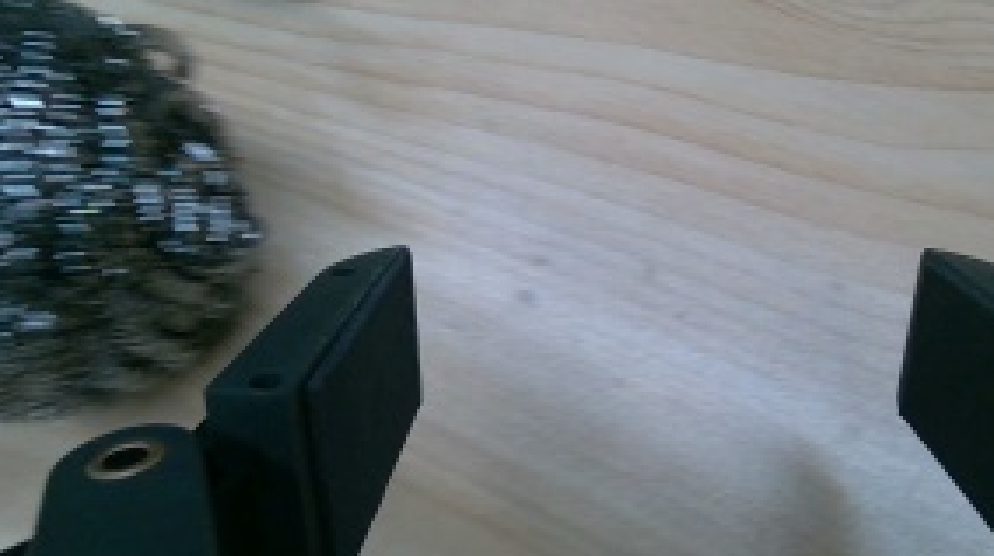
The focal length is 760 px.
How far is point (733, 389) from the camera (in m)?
0.13
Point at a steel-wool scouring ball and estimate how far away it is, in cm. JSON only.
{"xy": [22, 264], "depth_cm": 9.7}
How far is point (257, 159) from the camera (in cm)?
15.1
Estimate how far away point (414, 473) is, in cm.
12.1
